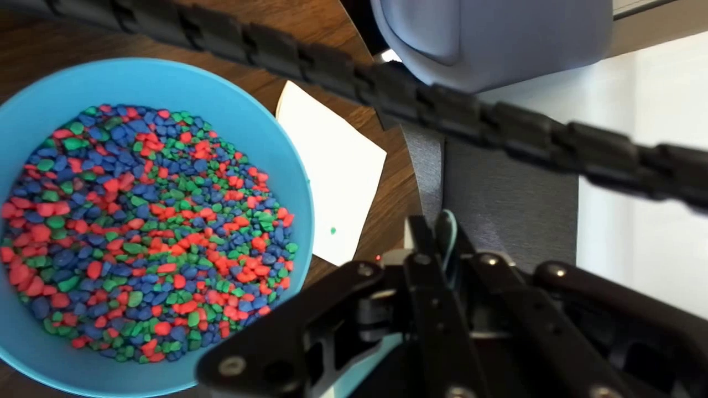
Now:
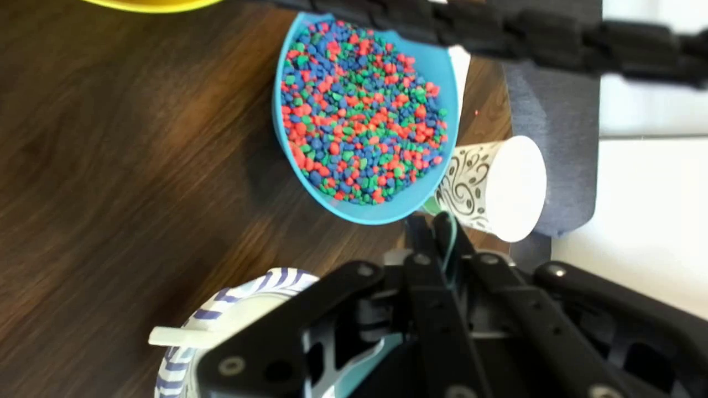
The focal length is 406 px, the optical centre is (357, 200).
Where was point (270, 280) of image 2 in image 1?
out of view
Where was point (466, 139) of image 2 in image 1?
hidden
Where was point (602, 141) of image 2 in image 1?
hidden
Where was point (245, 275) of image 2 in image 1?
out of view
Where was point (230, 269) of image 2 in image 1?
out of view
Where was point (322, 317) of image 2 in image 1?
on the gripper
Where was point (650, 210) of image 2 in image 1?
out of view
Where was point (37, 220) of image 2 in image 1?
out of view
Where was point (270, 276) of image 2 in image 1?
out of view
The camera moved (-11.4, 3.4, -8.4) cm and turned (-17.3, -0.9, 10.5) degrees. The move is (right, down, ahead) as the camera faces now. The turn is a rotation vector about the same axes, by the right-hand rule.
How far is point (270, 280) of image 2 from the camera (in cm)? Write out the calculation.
Same point in image 1: out of view, so can't triangulate
Depth by eye ≈ 28.3 cm
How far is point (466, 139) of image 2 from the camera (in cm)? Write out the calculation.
Same point in image 1: hidden, so can't triangulate
Depth by eye ≈ 46.7 cm
